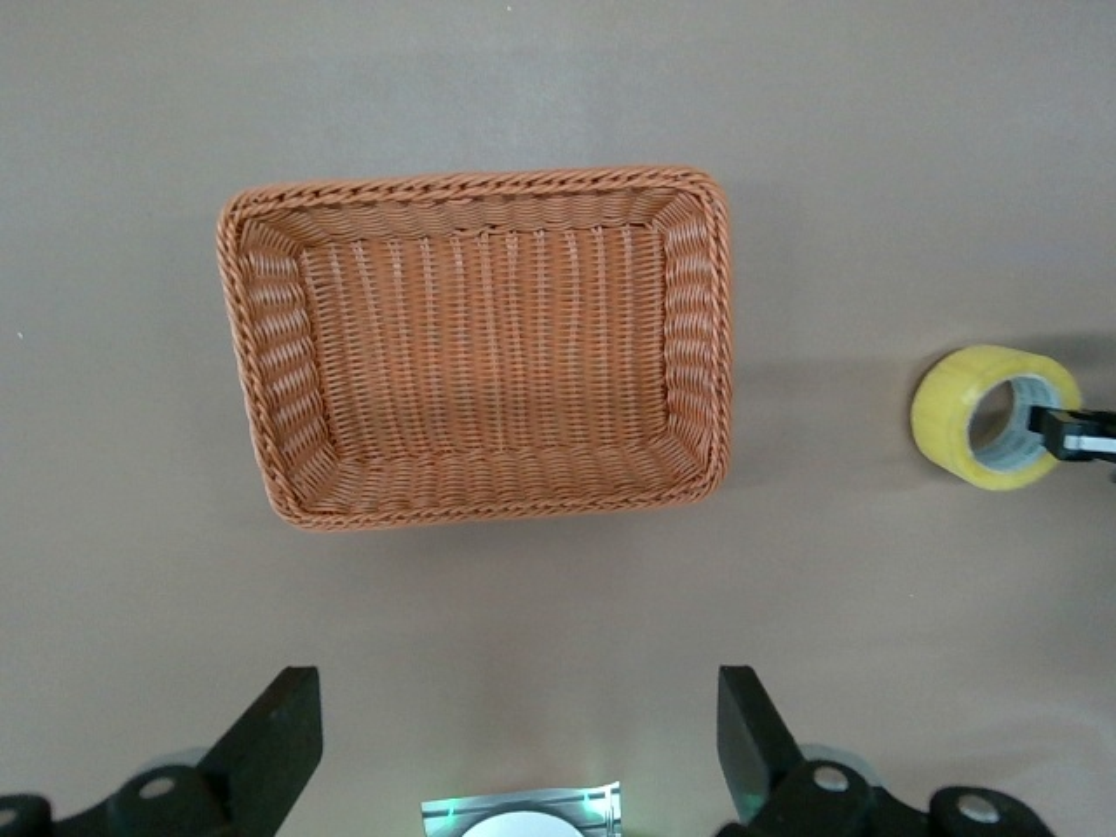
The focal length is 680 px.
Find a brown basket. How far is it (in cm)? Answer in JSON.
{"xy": [480, 349], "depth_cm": 53.0}
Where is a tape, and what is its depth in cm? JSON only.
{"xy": [994, 417], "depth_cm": 58.2}
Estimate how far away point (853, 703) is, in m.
0.653
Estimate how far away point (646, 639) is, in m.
0.616
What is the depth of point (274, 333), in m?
0.480
